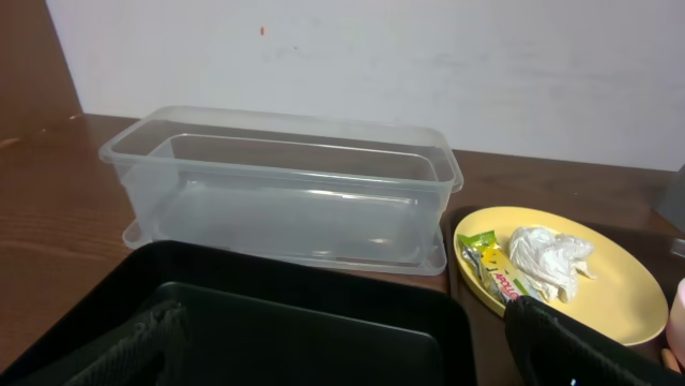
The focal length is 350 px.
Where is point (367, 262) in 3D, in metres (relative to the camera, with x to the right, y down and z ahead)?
(0.023, 0.068, 0.350)

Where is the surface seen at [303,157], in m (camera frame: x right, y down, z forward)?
(-0.050, -0.045, 0.424)

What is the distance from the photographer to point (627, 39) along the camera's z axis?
0.504 metres

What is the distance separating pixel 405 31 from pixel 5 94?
2.011 feet

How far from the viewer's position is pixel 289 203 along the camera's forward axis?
0.313 metres

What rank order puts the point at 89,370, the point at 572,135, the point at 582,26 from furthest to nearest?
the point at 572,135, the point at 582,26, the point at 89,370

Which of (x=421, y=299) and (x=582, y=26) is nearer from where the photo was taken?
(x=421, y=299)

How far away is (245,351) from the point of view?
0.261m

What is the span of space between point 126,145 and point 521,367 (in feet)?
1.174

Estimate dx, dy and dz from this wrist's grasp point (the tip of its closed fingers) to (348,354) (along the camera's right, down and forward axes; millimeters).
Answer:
(4, 88, 169)

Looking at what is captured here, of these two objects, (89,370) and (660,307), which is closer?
(89,370)

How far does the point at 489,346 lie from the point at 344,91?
1.443 ft

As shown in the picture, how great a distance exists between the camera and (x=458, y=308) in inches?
10.20

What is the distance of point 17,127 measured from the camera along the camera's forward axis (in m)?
0.544

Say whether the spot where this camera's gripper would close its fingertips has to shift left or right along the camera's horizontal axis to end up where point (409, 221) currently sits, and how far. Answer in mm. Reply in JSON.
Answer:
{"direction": "right", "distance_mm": 60}

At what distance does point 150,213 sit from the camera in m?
0.333

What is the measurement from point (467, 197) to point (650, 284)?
0.212 meters

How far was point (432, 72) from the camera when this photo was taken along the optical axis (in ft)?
1.815

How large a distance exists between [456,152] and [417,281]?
33.5cm

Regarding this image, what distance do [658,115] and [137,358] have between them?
75.1 cm

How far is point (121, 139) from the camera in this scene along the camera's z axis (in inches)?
12.60

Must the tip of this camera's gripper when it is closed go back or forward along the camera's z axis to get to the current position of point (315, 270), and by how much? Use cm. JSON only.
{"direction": "forward", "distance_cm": 18.6}

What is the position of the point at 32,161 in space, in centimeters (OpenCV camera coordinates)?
(-44.5, -4.7, 49.0)

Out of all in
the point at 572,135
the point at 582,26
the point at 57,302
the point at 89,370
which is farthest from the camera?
the point at 572,135

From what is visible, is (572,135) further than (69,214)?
Yes

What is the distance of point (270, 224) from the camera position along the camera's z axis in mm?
331

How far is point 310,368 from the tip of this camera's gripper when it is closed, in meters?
0.185
